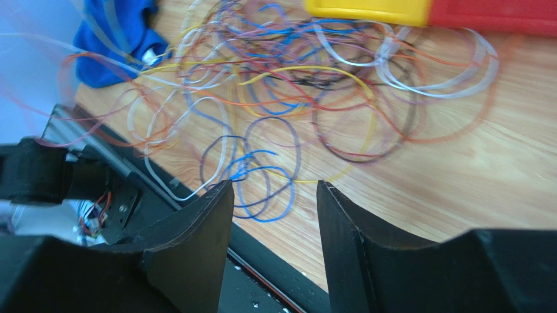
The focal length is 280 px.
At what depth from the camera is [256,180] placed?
331mm

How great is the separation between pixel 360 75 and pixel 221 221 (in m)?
0.226

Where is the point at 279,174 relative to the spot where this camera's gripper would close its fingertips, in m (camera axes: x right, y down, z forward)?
(0.006, 0.005, 0.167)

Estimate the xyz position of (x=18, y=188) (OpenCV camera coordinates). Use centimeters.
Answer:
(-32.3, 4.1, 34.9)

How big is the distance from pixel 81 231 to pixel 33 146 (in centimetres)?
18.4

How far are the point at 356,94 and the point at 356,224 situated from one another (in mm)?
223

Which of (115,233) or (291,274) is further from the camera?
(115,233)

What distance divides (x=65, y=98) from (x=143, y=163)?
1.208 ft

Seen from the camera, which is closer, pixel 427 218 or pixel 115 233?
pixel 427 218

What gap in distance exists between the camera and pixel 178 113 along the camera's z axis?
42.3 cm

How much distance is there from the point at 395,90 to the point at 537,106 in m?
0.104

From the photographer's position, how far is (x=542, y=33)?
0.658 feet

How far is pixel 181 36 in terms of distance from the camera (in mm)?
454

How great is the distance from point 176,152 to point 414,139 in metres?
0.314

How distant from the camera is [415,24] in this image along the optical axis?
242 millimetres

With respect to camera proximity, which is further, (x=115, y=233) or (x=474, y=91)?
(x=115, y=233)

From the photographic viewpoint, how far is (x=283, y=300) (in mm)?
293

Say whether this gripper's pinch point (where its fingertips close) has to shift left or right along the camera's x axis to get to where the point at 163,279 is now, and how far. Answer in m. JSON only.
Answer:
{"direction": "left", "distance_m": 0.024}

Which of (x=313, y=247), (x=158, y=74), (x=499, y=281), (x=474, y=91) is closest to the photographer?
(x=499, y=281)

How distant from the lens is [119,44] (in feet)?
1.679

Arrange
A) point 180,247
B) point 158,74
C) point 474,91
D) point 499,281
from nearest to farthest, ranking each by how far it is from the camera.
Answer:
point 499,281 < point 180,247 < point 474,91 < point 158,74

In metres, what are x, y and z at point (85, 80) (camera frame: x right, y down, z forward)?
(-0.376, -0.150, 0.553)

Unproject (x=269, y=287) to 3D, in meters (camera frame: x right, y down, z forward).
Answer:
(-0.006, 0.144, 0.305)

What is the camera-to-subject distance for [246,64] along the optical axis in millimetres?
369

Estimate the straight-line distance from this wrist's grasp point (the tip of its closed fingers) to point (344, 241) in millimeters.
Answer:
66

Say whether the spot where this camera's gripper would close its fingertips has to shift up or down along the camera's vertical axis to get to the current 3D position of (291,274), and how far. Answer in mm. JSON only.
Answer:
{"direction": "down", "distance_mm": 108}

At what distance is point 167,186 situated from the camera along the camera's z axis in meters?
0.419
